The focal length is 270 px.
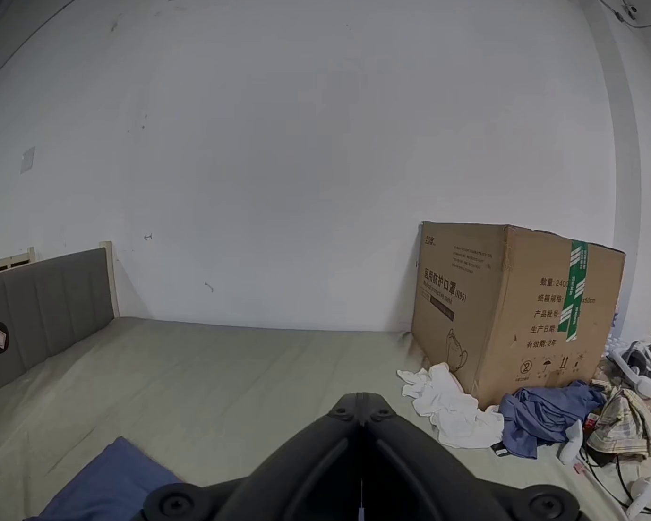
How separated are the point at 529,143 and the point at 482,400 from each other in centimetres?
126.6

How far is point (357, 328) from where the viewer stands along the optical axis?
1.173m

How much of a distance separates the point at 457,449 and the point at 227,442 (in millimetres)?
502

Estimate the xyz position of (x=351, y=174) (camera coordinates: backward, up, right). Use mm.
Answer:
(-1084, 359, 102)

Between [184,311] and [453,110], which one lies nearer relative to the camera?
[453,110]

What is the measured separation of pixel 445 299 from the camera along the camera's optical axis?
809 mm

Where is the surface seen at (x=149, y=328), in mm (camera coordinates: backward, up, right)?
(-1044, -281, -809)

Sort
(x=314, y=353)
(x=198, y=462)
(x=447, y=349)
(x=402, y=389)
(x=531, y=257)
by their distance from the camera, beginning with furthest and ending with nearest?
1. (x=314, y=353)
2. (x=447, y=349)
3. (x=402, y=389)
4. (x=531, y=257)
5. (x=198, y=462)

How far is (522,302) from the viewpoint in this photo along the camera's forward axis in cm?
50.6

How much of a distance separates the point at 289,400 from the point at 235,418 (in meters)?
0.152

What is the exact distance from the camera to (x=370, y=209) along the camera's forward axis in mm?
1103

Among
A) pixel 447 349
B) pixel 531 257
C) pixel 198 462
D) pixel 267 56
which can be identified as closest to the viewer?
pixel 198 462

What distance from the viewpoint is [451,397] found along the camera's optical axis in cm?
56.9

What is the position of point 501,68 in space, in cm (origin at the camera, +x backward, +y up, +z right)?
(-97.3, 105.1, 86.4)

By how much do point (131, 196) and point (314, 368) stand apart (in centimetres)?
118.4

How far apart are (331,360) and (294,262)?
44.8 cm

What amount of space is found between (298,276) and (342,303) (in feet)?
0.735

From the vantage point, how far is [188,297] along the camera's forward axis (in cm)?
116.9

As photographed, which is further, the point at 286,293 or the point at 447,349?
the point at 286,293

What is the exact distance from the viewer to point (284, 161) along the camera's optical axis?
1082mm

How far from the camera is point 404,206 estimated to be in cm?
109.7

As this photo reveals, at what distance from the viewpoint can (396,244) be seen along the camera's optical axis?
1.121 metres

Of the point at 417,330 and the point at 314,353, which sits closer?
the point at 314,353
